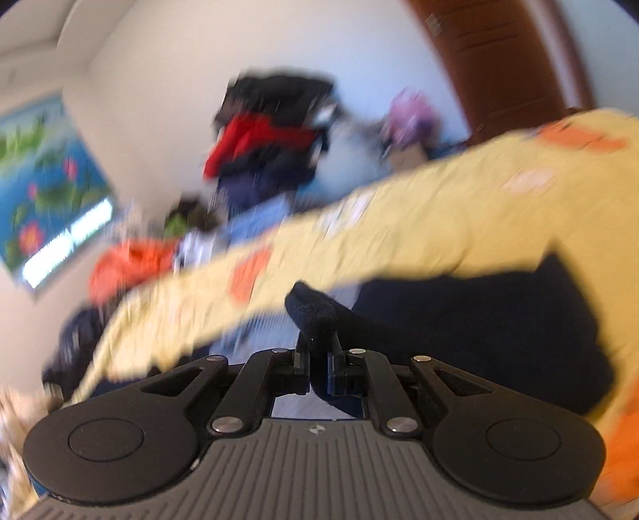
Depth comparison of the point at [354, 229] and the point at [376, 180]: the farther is the point at [376, 180].
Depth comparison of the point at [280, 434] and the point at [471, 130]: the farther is the point at [471, 130].
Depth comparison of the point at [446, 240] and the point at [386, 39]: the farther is the point at [386, 39].
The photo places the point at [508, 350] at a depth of 0.159 m.
